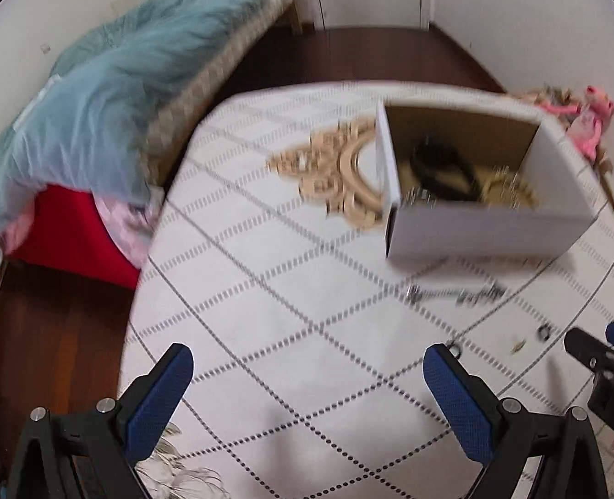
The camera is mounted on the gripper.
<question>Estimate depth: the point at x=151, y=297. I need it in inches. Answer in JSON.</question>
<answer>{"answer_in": 9.1}</answer>
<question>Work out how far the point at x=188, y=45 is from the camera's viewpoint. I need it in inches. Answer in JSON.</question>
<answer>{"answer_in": 16.9}</answer>
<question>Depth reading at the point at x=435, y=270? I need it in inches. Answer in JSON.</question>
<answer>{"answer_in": 8.0}</answer>
